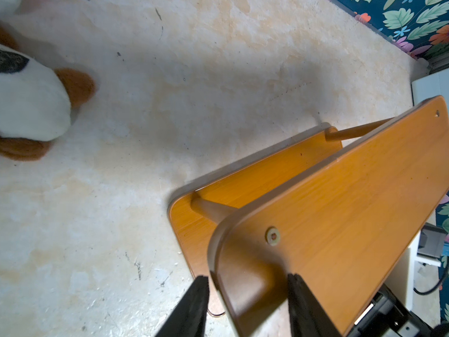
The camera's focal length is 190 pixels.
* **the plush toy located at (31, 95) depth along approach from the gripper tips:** 8.0 centimeters
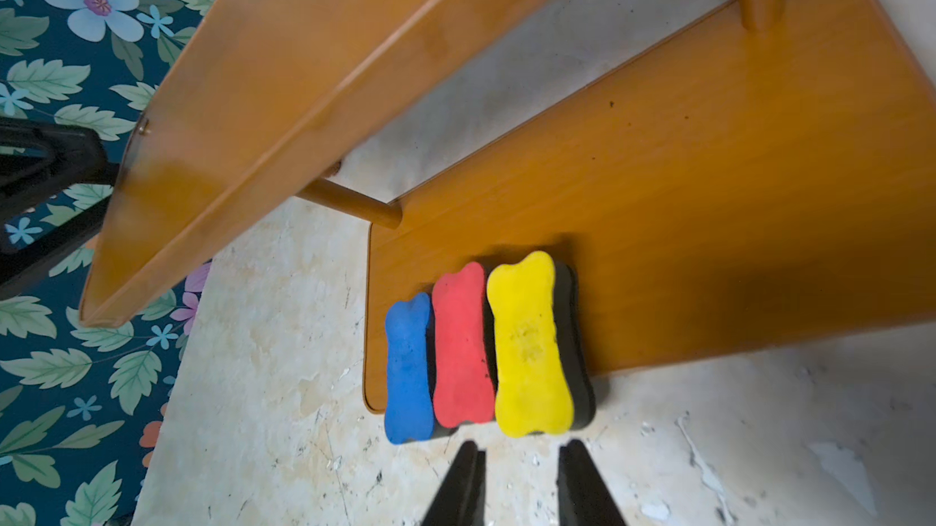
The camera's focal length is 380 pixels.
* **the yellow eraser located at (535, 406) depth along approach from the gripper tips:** 4.6 centimeters
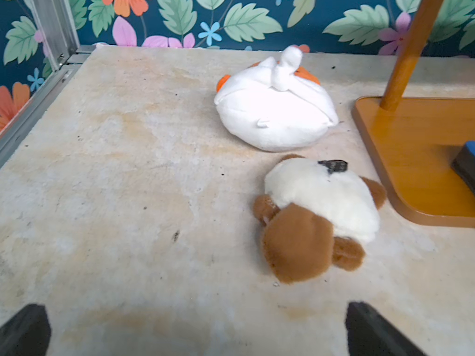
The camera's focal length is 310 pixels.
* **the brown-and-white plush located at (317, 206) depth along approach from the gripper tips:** 9.8 centimeters
